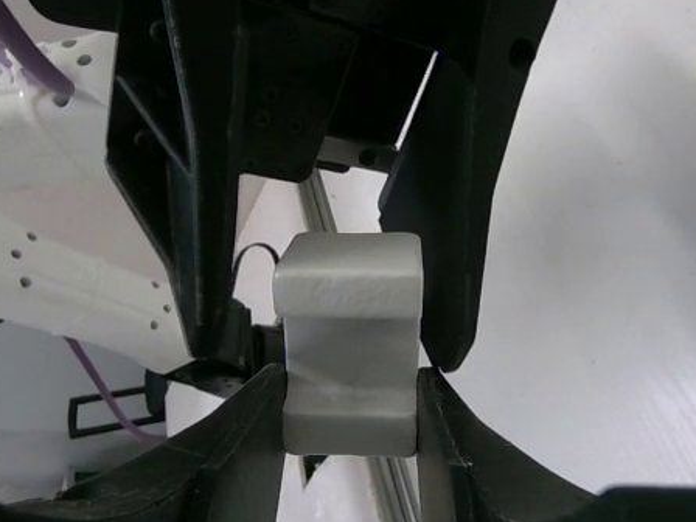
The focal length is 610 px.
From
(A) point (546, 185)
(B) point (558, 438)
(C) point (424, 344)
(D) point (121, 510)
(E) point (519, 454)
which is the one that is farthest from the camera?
(A) point (546, 185)

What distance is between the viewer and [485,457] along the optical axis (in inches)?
3.36

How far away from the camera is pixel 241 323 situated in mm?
558

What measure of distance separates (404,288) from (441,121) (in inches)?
2.29

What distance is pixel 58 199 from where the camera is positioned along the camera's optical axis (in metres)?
0.78

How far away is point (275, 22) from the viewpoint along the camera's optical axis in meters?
0.16

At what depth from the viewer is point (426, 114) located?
0.554 feet

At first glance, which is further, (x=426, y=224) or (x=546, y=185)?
(x=546, y=185)

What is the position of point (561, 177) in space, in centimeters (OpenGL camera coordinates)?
(13.0, 5.0, -36.8)

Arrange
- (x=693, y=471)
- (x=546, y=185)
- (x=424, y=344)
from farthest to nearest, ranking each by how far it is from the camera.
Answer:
(x=546, y=185) → (x=693, y=471) → (x=424, y=344)

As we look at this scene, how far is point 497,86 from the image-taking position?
5.93 inches

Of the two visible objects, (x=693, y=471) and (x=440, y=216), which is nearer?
(x=440, y=216)

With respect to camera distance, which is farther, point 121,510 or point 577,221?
point 577,221

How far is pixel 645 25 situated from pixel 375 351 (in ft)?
0.98

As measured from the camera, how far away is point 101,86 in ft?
0.92

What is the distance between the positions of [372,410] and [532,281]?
0.27m

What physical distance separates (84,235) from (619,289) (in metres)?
0.70

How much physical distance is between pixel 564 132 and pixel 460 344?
27.1 cm

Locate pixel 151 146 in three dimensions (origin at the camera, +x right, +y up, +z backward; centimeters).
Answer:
(-5.0, 2.9, -16.1)

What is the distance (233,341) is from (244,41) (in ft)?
1.40

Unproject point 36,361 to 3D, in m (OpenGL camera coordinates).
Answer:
(-1.075, -0.348, -2.125)

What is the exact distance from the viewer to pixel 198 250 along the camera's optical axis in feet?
0.42

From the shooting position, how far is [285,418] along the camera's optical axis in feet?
0.43
